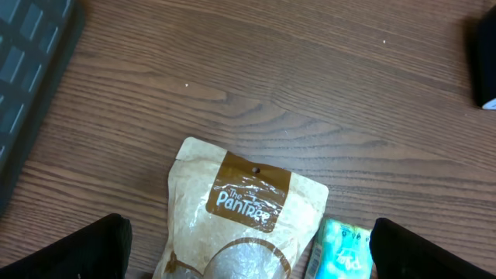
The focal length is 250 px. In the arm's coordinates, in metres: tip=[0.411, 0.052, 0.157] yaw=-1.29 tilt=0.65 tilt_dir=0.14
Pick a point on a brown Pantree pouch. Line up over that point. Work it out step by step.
Brown Pantree pouch: pixel (246, 206)
Spot straight below the gripper: (232, 204)
Offset right in the picture: about 0.014 m
Offset up in the picture: about -0.002 m
Picture right, in the arm's axes = (cos(yaw), sin(yaw)) = (cos(-1.29), sin(-1.29)) = (0.277, -0.961)
Picture up, in the arm's axes = (-sin(yaw), cos(yaw)) = (0.961, 0.277)
Move = offset right * picture right + offset up * picture up = 0.014 * (0.277, -0.961) + (-0.002) * (0.961, 0.277) = (0.002, -0.014) m
New position = tip + move = (0.411, 0.052) + (0.002, -0.014) = (0.413, 0.038) m
Length of the move = sqrt(0.002^2 + (-0.014)^2) = 0.014 m
Lined up to begin with (within 0.02 m)? 0.014 < 0.02, so yes
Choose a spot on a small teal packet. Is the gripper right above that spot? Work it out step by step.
Small teal packet: pixel (342, 260)
Spot straight below the gripper: (232, 204)
Offset right in the picture: about 0.102 m
Offset up in the picture: about -0.051 m
Picture right, in the arm's axes = (cos(yaw), sin(yaw)) = (cos(-1.29), sin(-1.29)) = (0.277, -0.961)
Picture up, in the arm's axes = (-sin(yaw), cos(yaw)) = (0.961, 0.277)
Move = offset right * picture right + offset up * picture up = 0.102 * (0.277, -0.961) + (-0.051) * (0.961, 0.277) = (-0.021, -0.112) m
New position = tip + move = (0.411, 0.052) + (-0.021, -0.112) = (0.390, -0.060) m
Length of the move = sqrt((-0.021)^2 + (-0.112)^2) = 0.114 m
Lined up (within 0.02 m)? 0.114 >= 0.02, so no
